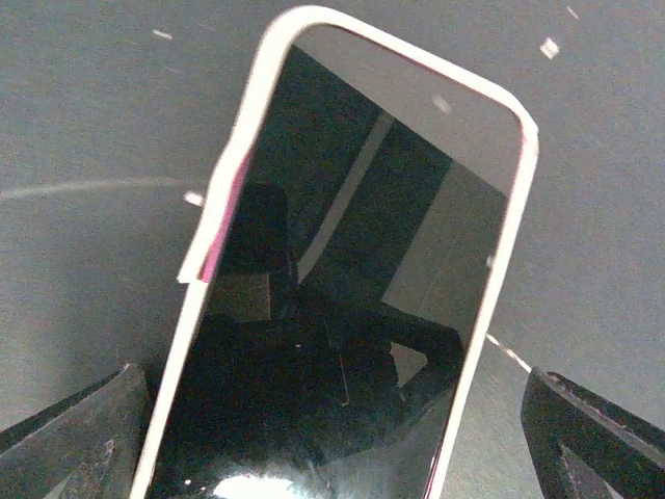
Prompt: Length of the straight line joining the surface at column 186, row 72 and the surface at column 308, row 460?
Response: 0.100m

Prompt: Length of the straight line joining the surface at column 206, row 182 and the surface at column 395, row 273?
Response: 0.055m

Prompt: Length of the straight line joining the surface at column 281, row 332 and the surface at column 51, row 348?
Response: 0.052m

Prompt: Need depth of the surface at column 281, row 332 from the camera.
Response: 0.102m

Prompt: Give me the range from the camera to the surface at column 206, row 182.
Response: 0.099m

